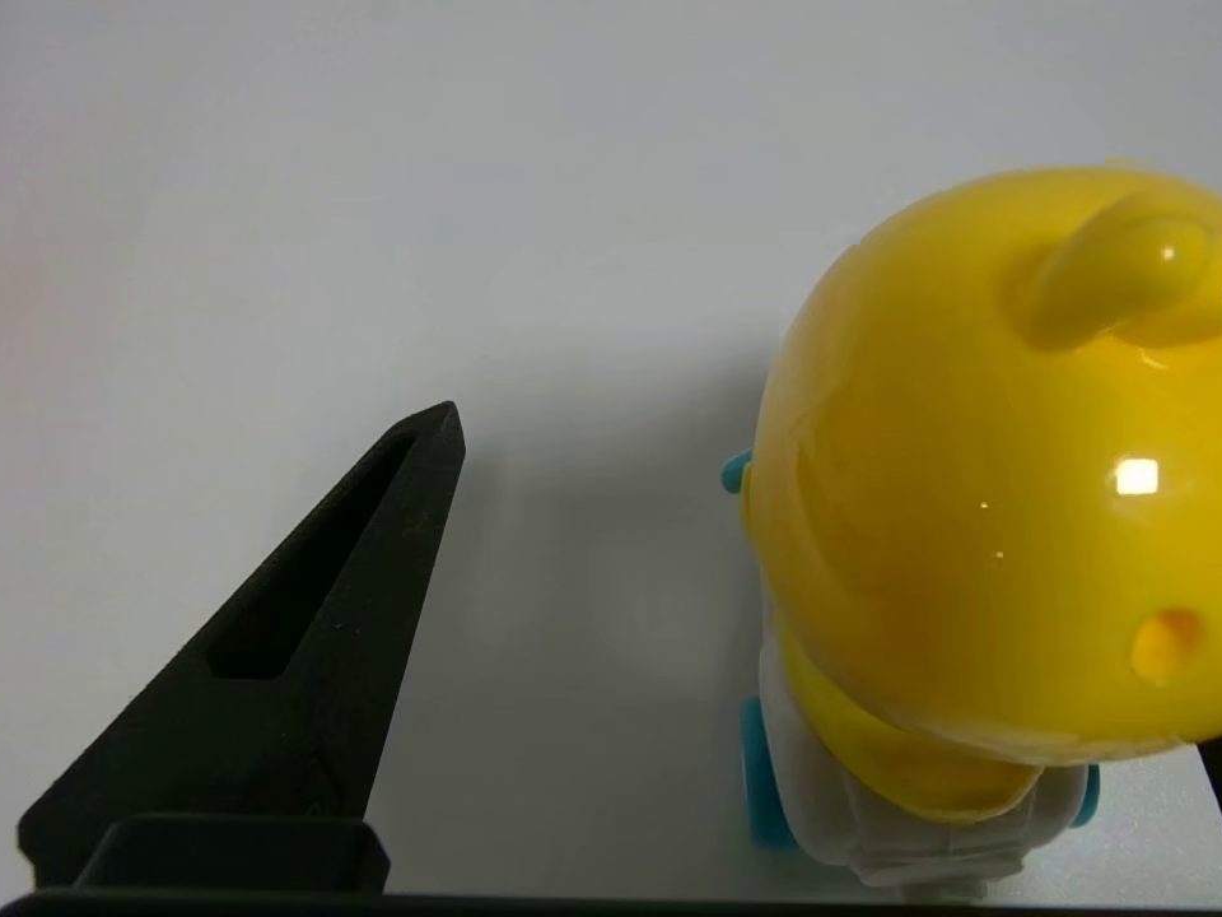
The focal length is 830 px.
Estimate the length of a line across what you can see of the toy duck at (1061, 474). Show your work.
Physical size ≈ 5.2 cm
Edges: (997, 175), (1122, 758)
Size in the image = sqrt((1122 - 997)^2 + (758 - 175)^2) = 596 px
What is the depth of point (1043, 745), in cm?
6.9
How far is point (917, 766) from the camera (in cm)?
10.1
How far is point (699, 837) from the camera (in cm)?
15.0
